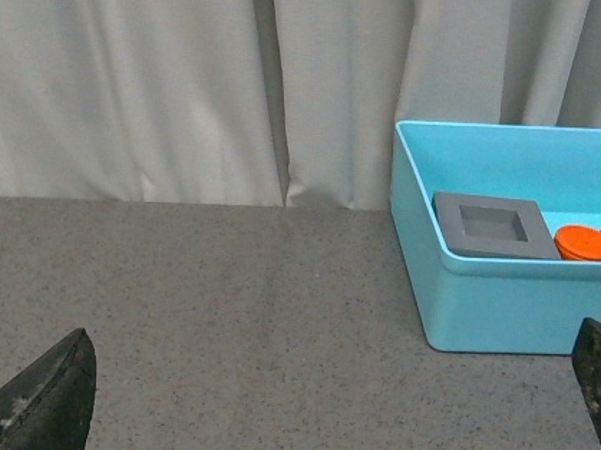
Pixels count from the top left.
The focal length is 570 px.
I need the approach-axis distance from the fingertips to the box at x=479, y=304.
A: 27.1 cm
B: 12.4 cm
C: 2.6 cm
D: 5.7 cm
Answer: A
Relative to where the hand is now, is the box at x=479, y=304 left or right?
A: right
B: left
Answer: A
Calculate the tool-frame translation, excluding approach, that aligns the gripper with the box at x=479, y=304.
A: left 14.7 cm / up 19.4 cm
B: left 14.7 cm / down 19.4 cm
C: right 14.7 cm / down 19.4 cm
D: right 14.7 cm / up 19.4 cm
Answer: C
